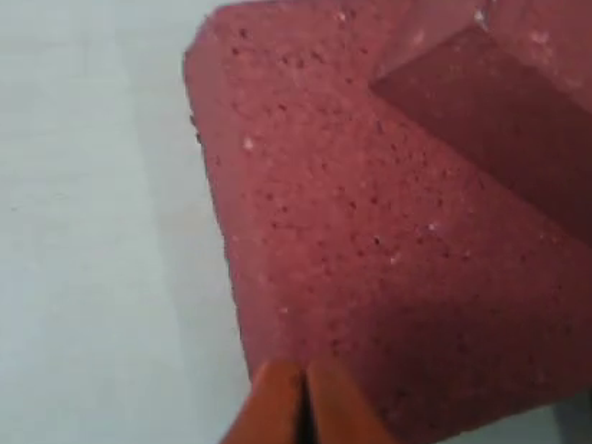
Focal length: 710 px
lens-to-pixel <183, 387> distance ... 20.6 centimeters.
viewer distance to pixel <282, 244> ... 17.1 centimeters.
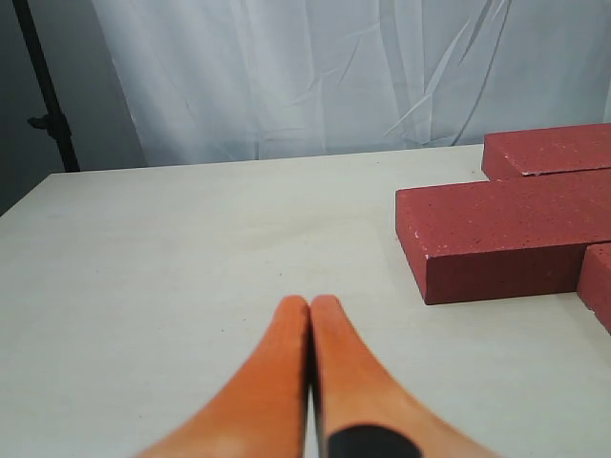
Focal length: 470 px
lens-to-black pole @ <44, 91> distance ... 67.1 centimeters.
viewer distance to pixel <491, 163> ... 56.5 centimeters.
